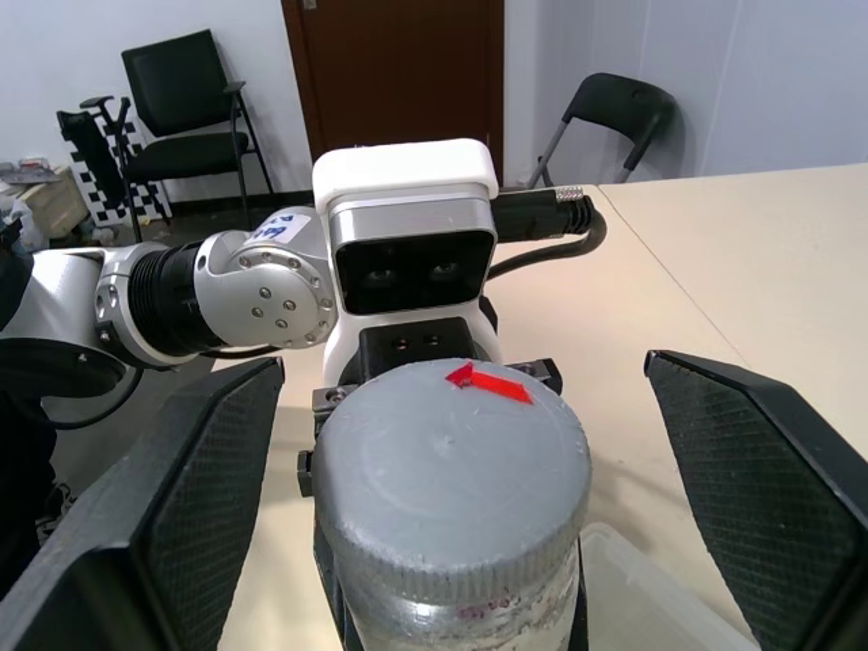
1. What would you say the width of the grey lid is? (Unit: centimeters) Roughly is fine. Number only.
4
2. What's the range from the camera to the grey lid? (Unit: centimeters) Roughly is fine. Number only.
8
